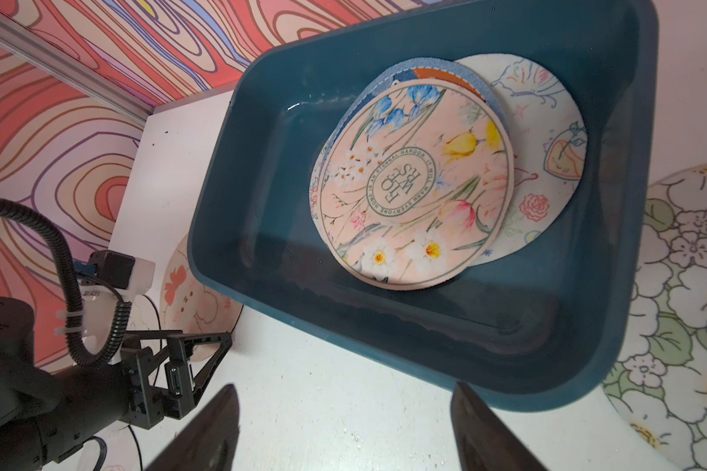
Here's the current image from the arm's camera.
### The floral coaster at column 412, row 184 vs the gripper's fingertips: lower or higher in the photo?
higher

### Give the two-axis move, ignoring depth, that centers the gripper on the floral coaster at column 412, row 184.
right: 5.3 centimetres, up: 1.4 centimetres

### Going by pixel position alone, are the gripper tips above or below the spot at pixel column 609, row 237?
below

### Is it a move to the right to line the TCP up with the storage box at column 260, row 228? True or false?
false

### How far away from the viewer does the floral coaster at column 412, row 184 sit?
24.8 centimetres

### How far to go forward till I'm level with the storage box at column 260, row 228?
25.7 centimetres

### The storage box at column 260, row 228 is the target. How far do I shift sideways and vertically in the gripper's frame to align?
left: 11.0 centimetres, down: 6.3 centimetres

